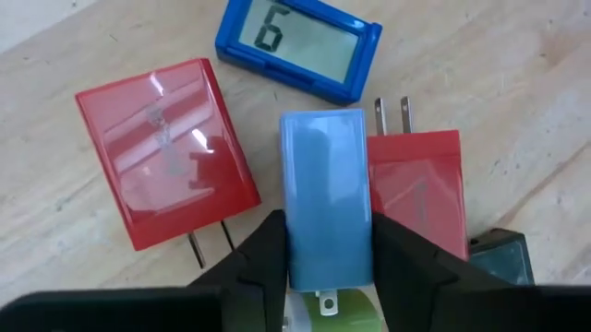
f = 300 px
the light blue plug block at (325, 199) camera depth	3.4 inches
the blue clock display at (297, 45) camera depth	4.7 inches
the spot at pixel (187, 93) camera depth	3.8 inches
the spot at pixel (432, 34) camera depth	5.7 inches
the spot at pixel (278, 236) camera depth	3.3 inches
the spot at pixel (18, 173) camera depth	4.3 inches
